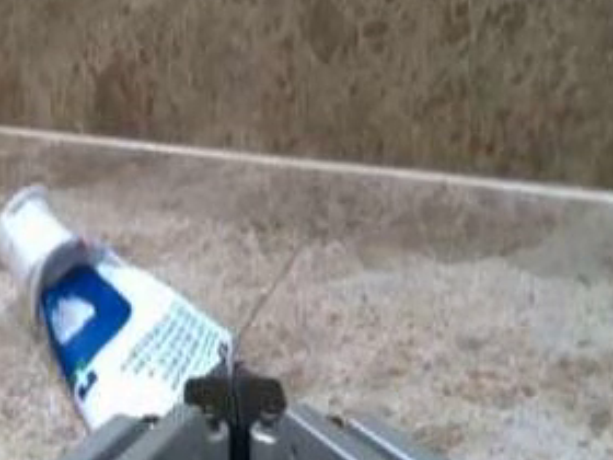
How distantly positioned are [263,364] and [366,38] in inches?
4.99

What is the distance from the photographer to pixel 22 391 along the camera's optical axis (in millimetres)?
265

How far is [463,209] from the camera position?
1.049 feet

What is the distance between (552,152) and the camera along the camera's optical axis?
316 millimetres

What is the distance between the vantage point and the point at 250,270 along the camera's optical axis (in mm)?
305

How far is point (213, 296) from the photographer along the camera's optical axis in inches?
11.64

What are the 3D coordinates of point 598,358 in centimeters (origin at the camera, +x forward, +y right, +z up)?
(25.2, 9.3, -3.1)

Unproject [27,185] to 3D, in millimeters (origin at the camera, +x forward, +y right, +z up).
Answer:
(380, -157, 18)

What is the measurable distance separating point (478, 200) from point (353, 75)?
6.9cm

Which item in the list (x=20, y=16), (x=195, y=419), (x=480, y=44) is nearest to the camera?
(x=195, y=419)

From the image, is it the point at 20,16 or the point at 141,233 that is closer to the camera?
the point at 141,233

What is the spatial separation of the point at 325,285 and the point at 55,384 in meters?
0.11

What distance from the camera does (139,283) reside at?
27.3cm

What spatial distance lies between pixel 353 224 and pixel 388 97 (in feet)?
0.16

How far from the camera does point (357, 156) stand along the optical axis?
34.9 cm

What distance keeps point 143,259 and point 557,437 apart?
177 millimetres

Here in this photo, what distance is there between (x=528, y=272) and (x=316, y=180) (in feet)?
0.35

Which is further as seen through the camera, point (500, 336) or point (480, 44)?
point (480, 44)

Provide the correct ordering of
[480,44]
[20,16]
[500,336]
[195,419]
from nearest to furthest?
[195,419] < [500,336] < [480,44] < [20,16]

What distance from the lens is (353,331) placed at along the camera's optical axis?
27.2cm

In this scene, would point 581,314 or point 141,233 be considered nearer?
point 581,314

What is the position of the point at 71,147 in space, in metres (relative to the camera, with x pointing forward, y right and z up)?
(0.405, -0.140, 0.036)

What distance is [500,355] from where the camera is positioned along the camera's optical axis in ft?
0.84
